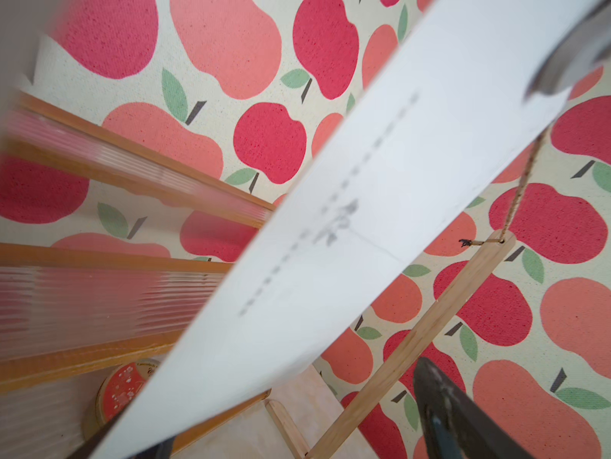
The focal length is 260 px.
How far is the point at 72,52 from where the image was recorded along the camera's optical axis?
10.65 inches

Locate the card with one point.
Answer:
[371,218]

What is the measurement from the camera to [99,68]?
291 mm

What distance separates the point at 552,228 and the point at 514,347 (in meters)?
0.243

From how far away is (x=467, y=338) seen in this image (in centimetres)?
58.6

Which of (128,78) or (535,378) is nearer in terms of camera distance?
(128,78)

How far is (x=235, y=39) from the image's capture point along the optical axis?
1.223 ft

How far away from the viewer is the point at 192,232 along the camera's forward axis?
0.487 meters

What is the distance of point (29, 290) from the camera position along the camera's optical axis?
21.7cm

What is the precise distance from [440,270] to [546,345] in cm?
22.0

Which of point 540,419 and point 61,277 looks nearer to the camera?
point 61,277

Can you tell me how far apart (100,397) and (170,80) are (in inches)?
14.90

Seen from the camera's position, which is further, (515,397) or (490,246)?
(515,397)

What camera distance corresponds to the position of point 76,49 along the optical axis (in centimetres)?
27.2

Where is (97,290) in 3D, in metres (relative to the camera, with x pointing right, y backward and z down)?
(-0.220, -0.263, 0.060)

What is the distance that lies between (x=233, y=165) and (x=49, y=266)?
11.71 inches

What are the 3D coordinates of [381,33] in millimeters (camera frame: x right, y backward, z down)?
(163, -553, -397)

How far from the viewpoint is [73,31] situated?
26.4 centimetres
